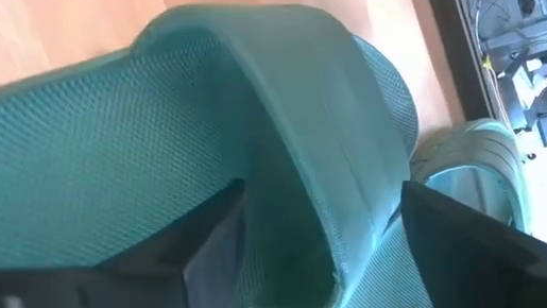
The green strap at column 310, row 164 appears at a camera distance of 3.6 inches.
In this image, the depth of point column 519, row 241 is roughly 2.5 inches.
Point column 543, row 134 sits deeper in the scene than point column 208, row 241, by 107.9 inches.
Point column 497, row 259 appears at a camera distance of 2.4 inches.
Of point column 508, row 6 and point column 142, row 0, the one with the larger depth is point column 508, row 6.
